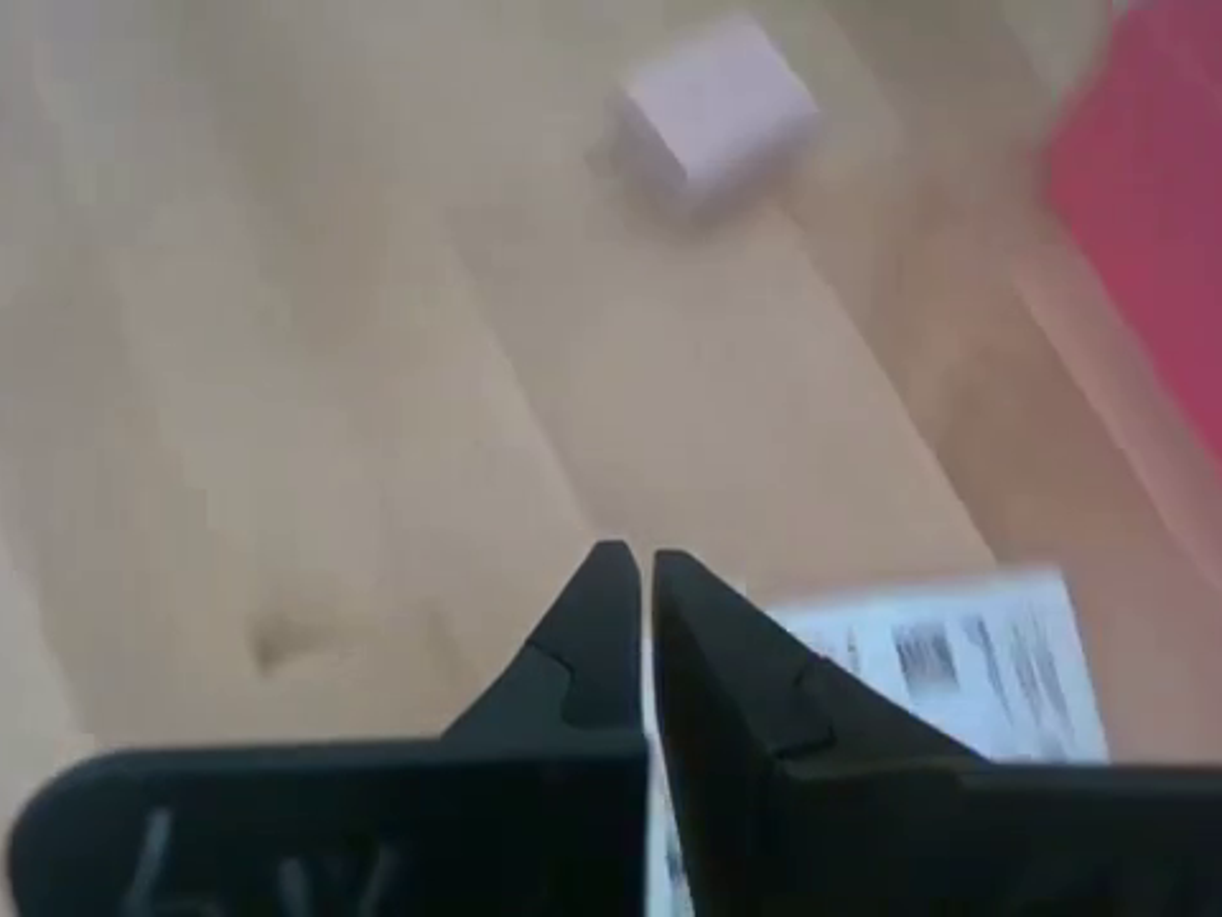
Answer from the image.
Would you say the tiny pink cube is wider than 30 millimeters? Reply YES or NO. YES
